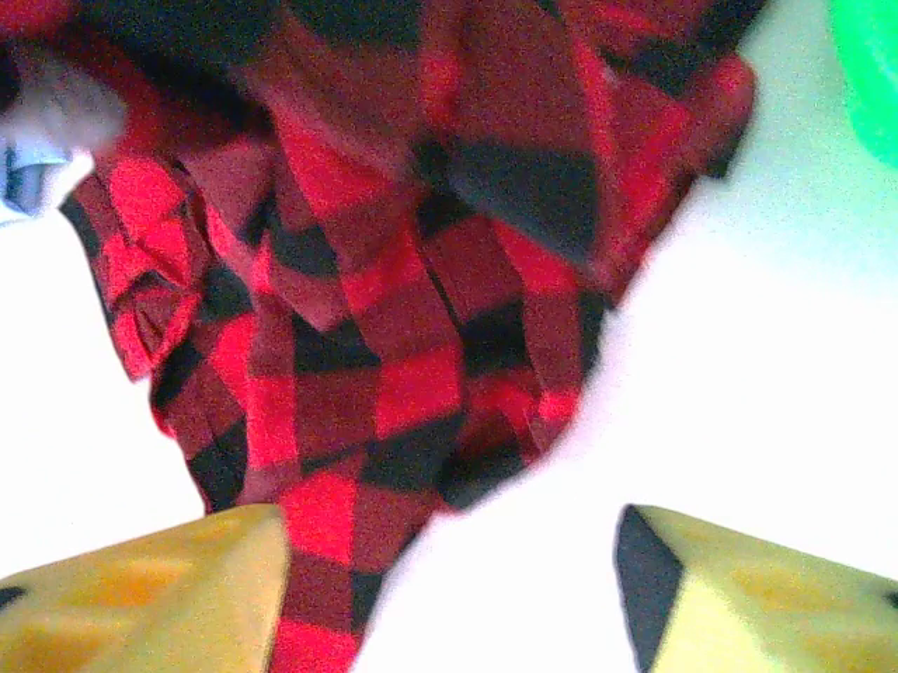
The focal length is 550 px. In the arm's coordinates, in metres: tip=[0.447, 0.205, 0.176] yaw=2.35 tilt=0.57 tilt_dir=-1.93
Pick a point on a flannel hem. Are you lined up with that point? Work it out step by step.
Flannel hem: at (379, 379)
Going straight down, the gripper lands at: (538, 434)
Error right in the picture ≈ -0.068 m
Error up in the picture ≈ 0.022 m
Picture right, in the arm's axes = (cos(yaw), sin(yaw)) = (cos(2.35), sin(2.35)) = (-0.703, 0.711)
Picture up, in the arm's axes = (-sin(yaw), cos(yaw)) = (-0.711, -0.703)
Move = error right * picture right + error up * picture up = -0.068 * (-0.703, 0.711) + 0.022 * (-0.711, -0.703) = (0.032, -0.064) m
New position = tip + move = (0.447, 0.205) + (0.032, -0.064) = (0.479, 0.141) m
Length of the move = sqrt(0.032^2 + (-0.064)^2) = 0.072 m
Lined up (within 0.02 m)? 0.072 >= 0.02, so no
